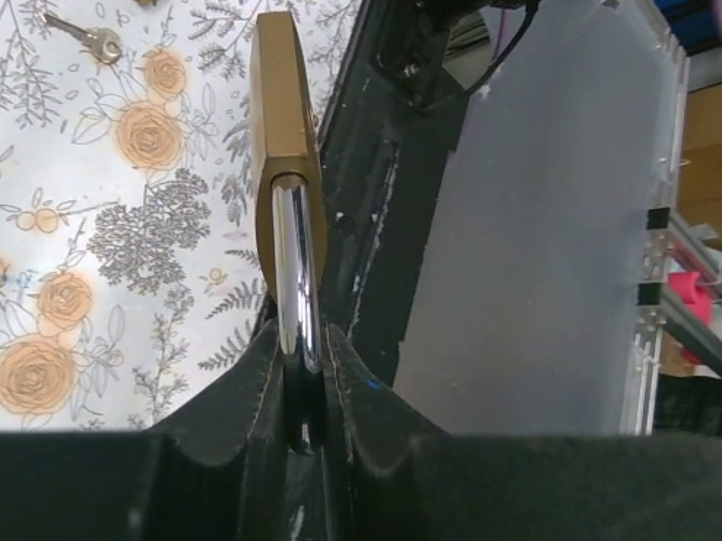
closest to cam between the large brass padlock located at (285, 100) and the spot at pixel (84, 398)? the large brass padlock located at (285, 100)
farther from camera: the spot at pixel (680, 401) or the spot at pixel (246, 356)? the spot at pixel (680, 401)
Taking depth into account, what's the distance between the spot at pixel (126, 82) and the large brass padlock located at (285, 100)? 23.8 cm
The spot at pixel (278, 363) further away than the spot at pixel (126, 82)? no
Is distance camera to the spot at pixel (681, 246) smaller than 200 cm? yes
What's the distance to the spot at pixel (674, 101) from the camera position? 87.5 cm
